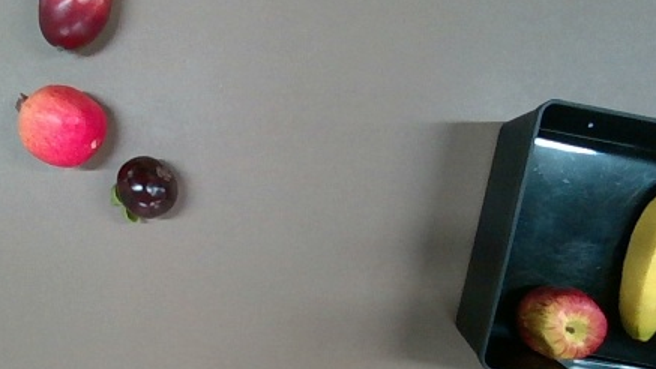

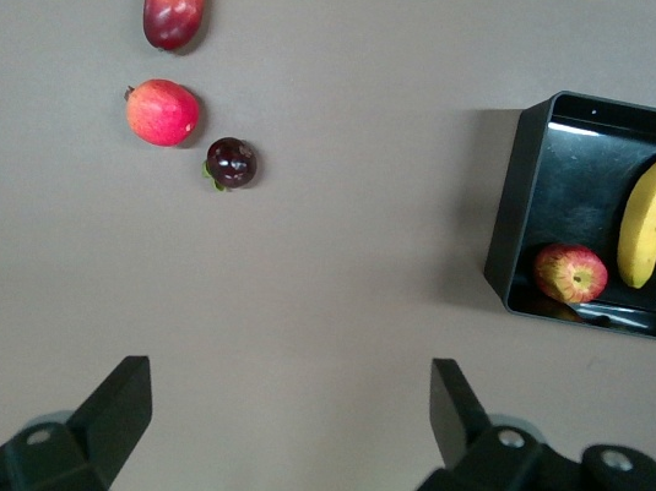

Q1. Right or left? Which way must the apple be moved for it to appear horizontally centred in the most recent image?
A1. left

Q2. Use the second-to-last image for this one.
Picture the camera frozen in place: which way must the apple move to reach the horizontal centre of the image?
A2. left

